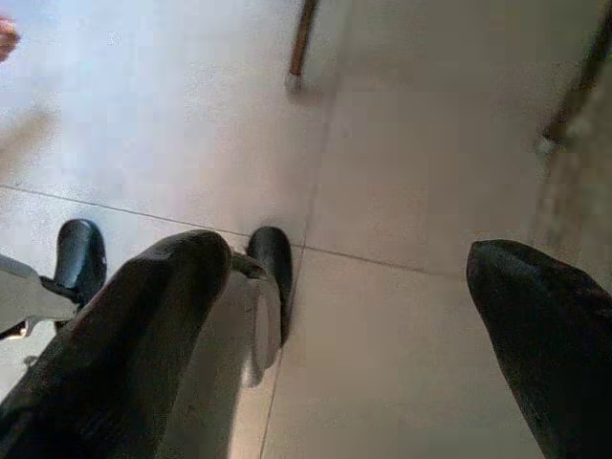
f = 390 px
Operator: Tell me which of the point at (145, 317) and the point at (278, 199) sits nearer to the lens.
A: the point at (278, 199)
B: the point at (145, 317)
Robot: B
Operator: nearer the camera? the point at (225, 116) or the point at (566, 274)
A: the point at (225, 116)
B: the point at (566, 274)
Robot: B
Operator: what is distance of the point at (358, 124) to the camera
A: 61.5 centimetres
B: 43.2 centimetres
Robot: A
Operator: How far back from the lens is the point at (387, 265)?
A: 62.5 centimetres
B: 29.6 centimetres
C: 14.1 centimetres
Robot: A
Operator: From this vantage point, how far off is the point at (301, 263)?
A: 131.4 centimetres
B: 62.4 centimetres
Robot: B
